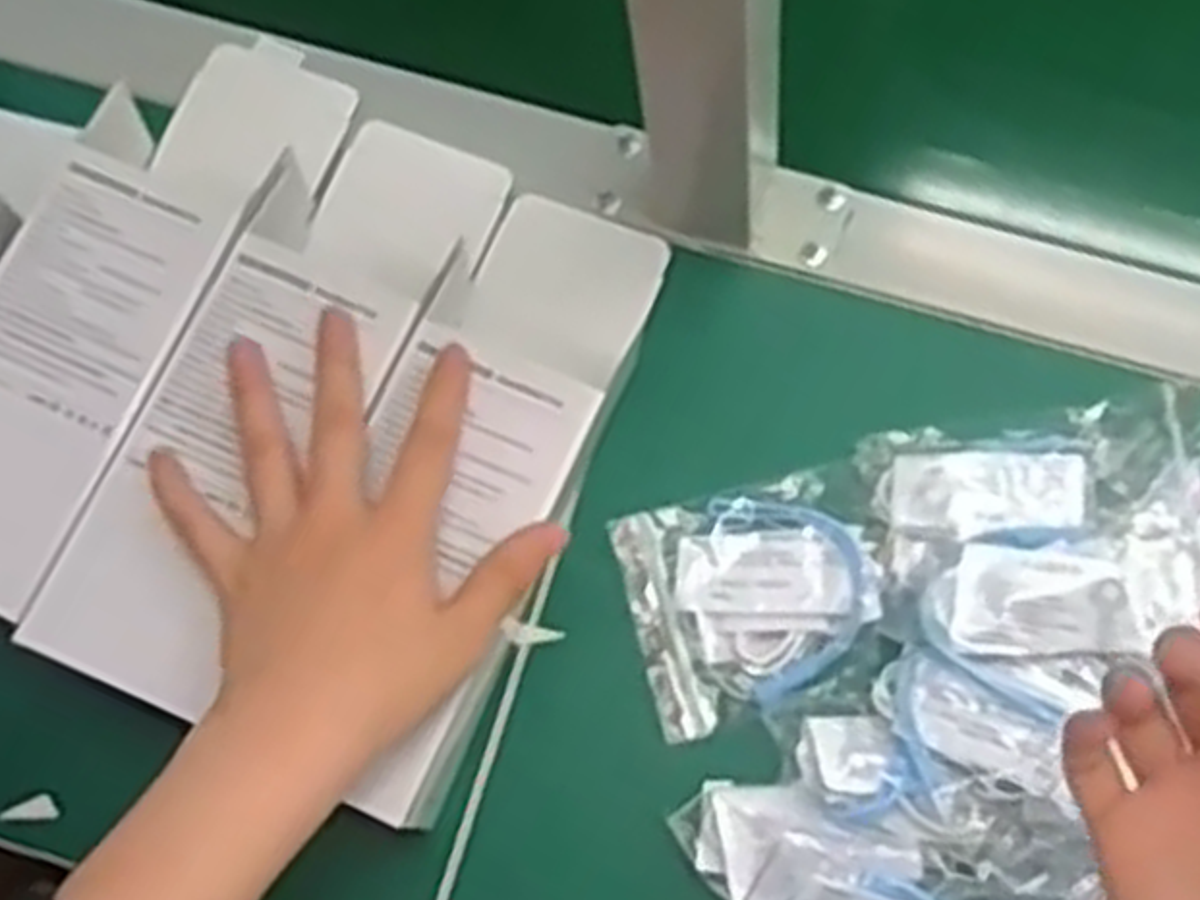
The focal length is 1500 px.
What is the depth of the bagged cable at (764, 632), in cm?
56.4
